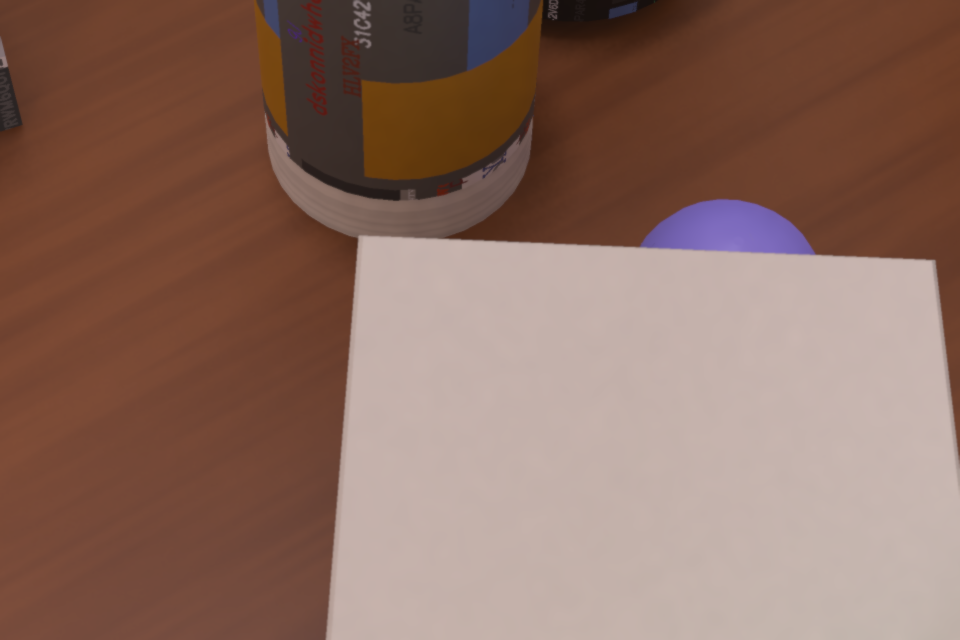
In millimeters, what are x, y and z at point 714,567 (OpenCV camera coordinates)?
(35, 37, 300)

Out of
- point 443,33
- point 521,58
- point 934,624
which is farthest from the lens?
point 521,58

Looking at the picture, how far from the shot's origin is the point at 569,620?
0.294 m

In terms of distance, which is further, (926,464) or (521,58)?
(521,58)

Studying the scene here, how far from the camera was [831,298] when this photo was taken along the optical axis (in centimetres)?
32.8

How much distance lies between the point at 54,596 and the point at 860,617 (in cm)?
15.6

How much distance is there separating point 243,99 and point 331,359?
0.071m

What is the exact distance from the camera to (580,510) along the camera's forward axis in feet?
0.999

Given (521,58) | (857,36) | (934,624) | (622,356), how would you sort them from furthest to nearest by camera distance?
(857,36) > (521,58) > (622,356) > (934,624)

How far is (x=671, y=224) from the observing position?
381mm

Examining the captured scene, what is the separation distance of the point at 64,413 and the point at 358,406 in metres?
0.101

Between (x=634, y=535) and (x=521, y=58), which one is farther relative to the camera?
(x=521, y=58)

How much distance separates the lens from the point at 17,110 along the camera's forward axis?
428mm

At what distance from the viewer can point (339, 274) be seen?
413 mm

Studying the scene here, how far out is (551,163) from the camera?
43.1 centimetres

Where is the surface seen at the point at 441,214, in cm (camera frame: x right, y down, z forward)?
(-0.8, -2.2, 41.2)

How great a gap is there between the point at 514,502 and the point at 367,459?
0.078ft

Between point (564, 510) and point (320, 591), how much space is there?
8.4cm

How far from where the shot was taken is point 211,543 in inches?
14.88

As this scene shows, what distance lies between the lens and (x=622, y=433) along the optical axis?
31.2cm

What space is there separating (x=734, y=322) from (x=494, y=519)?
0.054m

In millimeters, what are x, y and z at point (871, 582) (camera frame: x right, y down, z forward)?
(59, 40, 299)

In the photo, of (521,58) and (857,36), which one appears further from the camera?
(857,36)
